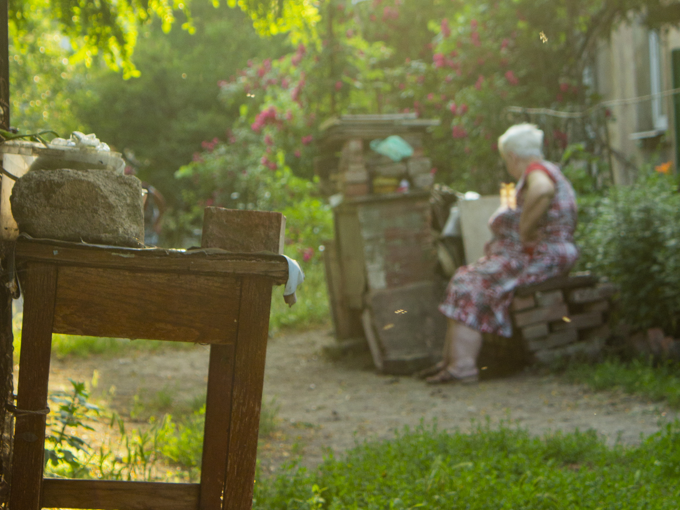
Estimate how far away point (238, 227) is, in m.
2.287
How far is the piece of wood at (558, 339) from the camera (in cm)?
734.4
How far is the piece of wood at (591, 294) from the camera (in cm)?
733.6
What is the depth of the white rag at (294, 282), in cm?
229.9
